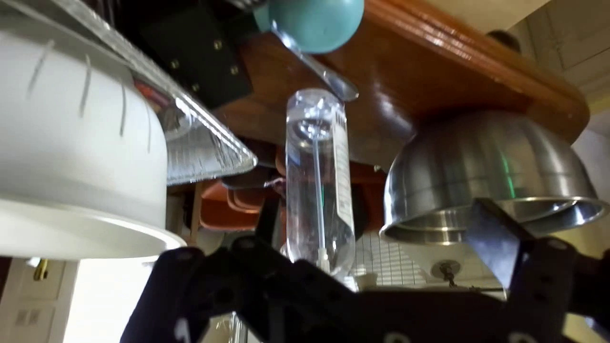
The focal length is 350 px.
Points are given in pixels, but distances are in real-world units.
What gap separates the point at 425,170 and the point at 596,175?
2.149 feet

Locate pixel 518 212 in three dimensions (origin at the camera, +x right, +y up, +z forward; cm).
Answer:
(28.6, -5.4, 47.5)

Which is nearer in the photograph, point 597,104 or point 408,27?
point 408,27

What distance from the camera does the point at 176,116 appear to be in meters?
0.36

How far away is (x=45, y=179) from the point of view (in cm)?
19.3

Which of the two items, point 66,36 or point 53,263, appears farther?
point 53,263

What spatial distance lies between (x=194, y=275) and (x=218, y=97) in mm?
223

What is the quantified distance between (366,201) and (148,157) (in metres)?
1.86

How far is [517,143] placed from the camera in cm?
36.9

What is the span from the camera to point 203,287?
0.351 ft

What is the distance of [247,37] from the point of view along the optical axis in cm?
28.7

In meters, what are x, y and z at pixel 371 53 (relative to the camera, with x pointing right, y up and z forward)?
(0.063, 0.116, 0.341)

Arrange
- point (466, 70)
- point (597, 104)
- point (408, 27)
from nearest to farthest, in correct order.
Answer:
1. point (408, 27)
2. point (466, 70)
3. point (597, 104)

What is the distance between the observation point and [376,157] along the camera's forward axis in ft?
1.85

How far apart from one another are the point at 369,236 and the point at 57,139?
6.753ft

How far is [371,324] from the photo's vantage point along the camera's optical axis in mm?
73

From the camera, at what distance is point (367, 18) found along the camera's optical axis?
0.988 ft

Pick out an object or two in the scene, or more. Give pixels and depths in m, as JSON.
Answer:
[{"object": "bottle", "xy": [319, 181], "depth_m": 0.342}]
